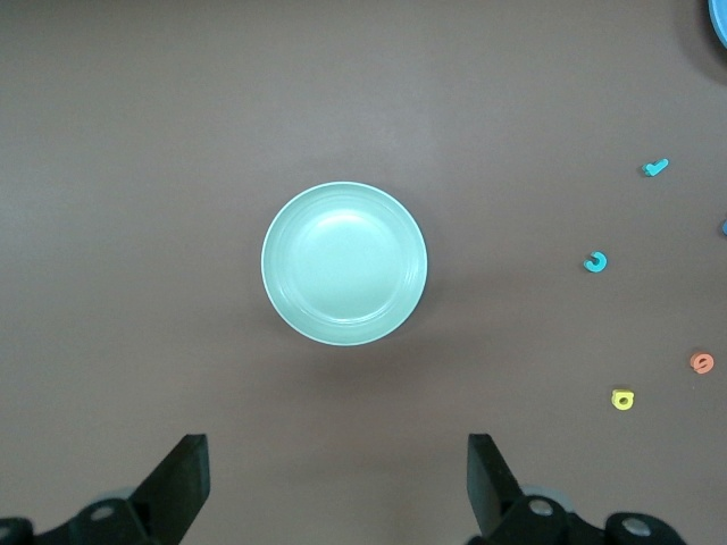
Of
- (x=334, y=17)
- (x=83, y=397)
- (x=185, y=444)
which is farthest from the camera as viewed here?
(x=83, y=397)

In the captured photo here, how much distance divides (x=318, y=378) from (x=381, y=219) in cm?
22.1

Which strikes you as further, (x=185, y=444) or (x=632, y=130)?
(x=632, y=130)

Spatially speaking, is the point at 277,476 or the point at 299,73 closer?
the point at 299,73

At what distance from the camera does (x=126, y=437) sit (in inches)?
23.15

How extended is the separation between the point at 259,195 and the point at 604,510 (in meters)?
0.624

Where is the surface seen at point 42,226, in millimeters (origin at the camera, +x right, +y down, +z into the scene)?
(-406, -64, 546)

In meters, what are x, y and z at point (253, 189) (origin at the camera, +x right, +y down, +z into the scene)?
(-0.138, -0.108, 0.537)

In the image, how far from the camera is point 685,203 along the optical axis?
1.761 feet

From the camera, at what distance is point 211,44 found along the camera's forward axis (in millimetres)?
512

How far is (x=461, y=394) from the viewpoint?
575 mm

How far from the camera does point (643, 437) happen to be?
58.3 centimetres

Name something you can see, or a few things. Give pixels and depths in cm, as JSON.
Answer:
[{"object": "green plate", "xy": [343, 265], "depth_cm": 54.4}]

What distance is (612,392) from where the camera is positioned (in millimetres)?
574

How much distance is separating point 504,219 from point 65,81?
21.79 inches

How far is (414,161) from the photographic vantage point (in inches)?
20.92

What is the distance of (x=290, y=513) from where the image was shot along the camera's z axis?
0.602 m

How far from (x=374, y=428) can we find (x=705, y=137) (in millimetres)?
545
